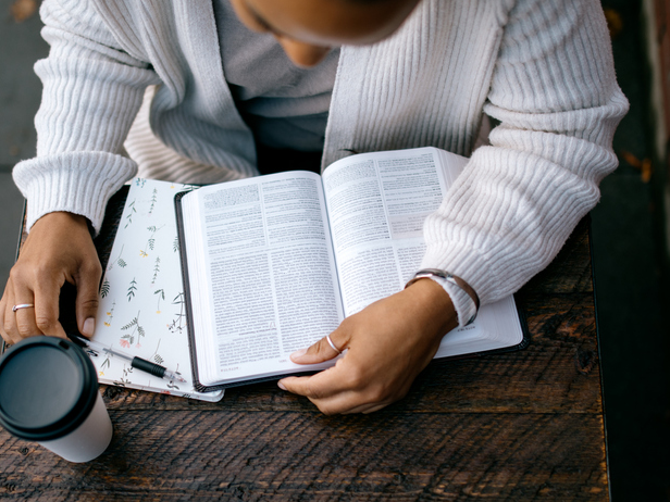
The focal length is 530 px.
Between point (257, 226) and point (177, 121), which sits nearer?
point (257, 226)

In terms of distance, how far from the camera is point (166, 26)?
2.63 ft

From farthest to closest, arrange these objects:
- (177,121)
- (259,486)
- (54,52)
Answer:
(177,121) → (54,52) → (259,486)

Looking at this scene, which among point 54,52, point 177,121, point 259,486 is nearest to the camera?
point 259,486

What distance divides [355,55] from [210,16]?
225 mm

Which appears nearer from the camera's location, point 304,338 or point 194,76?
point 304,338

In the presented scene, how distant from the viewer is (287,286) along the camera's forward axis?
74 centimetres

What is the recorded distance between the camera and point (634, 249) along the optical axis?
1.67 m

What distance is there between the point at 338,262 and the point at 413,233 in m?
0.12

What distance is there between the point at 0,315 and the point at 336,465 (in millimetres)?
511

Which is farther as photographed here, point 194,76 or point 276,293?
point 194,76

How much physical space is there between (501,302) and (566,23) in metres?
0.37

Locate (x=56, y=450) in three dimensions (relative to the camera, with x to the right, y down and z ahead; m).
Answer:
(-0.33, 0.24, 0.62)

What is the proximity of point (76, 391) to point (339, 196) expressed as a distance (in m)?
0.44

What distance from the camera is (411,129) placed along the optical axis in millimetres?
925

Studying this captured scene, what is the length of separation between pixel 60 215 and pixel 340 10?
0.56 meters

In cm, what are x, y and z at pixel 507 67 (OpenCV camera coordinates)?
(24, -25, 73)

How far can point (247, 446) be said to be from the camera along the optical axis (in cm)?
69

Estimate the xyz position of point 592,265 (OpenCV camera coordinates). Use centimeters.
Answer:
(38, 2, 79)

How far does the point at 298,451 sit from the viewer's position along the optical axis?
685 millimetres

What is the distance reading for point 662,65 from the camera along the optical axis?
5.49ft

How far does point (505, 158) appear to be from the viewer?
76 centimetres

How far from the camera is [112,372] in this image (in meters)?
0.71
